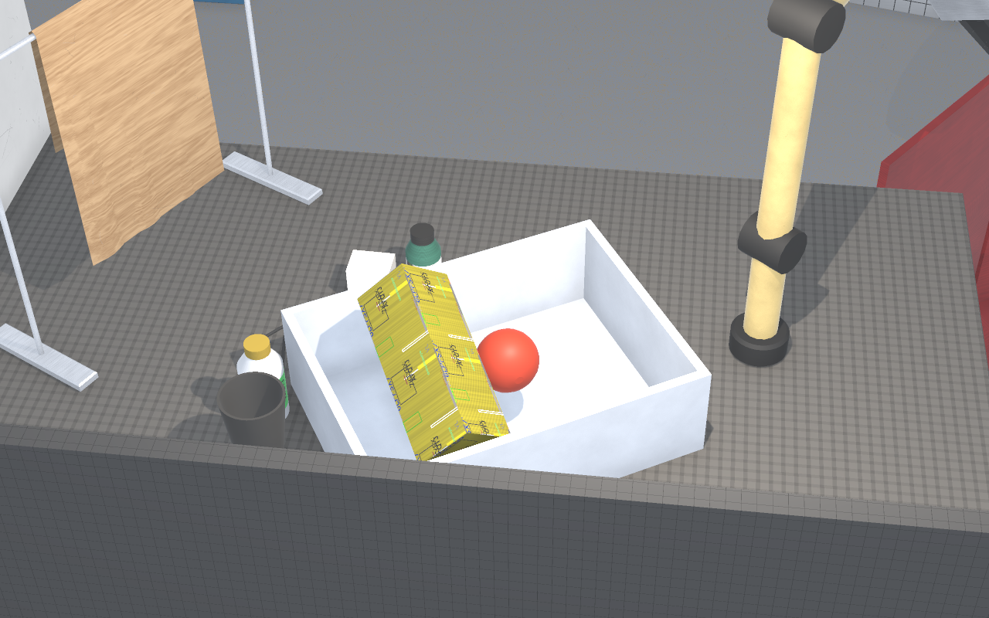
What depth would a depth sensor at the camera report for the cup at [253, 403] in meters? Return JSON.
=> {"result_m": 1.80}
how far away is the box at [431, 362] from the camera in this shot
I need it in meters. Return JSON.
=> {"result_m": 1.69}
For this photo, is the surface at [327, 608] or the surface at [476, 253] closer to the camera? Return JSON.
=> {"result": "surface at [327, 608]"}
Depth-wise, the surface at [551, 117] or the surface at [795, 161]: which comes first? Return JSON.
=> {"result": "surface at [795, 161]"}
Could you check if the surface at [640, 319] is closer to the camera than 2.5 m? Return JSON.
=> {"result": true}
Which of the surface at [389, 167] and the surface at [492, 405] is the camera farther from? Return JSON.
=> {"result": "surface at [389, 167]"}
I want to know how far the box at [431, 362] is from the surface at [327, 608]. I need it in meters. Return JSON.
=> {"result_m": 0.50}
